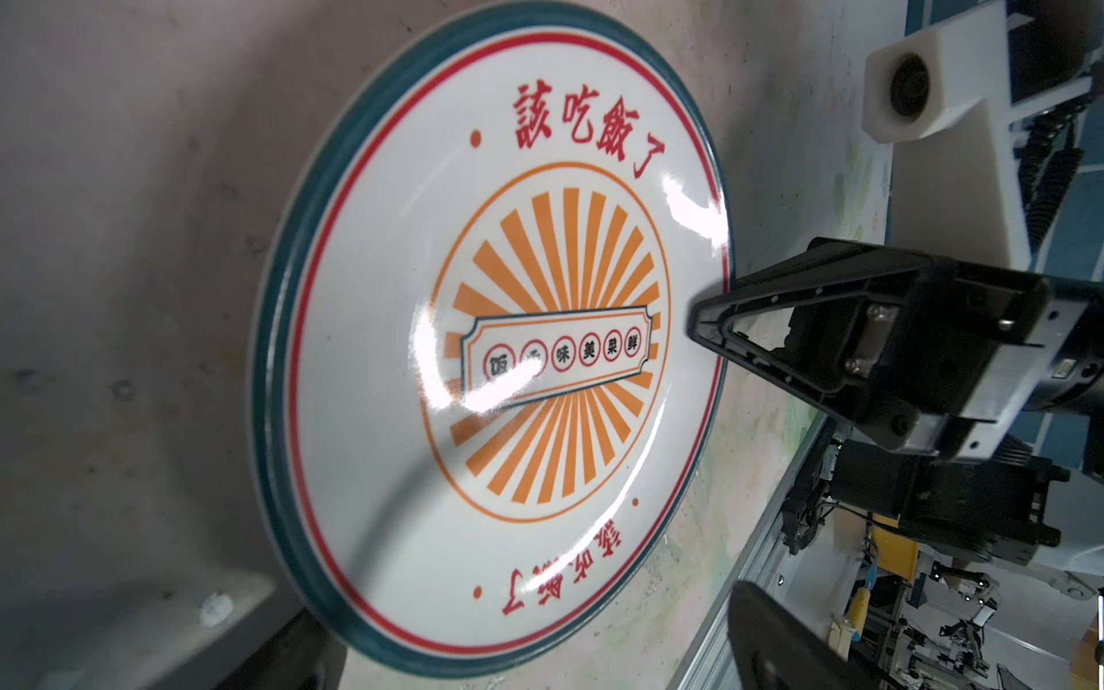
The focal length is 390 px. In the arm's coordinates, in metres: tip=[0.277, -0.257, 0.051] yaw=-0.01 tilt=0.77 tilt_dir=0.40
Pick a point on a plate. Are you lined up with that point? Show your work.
Plate: at (485, 389)
Where the gripper would land if lowered straight down: (482, 540)
Error right in the image ≈ 0.003 m
Error up in the image ≈ 0.042 m
Image right, in the arm's axes = (cos(yaw), sin(yaw)) = (cos(-0.01), sin(-0.01)) = (1.000, -0.010)
Image up, in the arm's axes = (-sin(yaw), cos(yaw)) = (0.010, 1.000)
Move = error right · image right + error up · image up = 0.003 · (1.000, -0.010) + 0.042 · (0.010, 1.000) = (0.003, 0.042) m
Target = tip + move = (0.277, -0.257) + (0.003, 0.042) = (0.280, -0.215) m
Distance to move = √(0.003² + 0.042²) = 0.042 m
Lined up (within 0.02 m)? 0.042 ≥ 0.02, so no
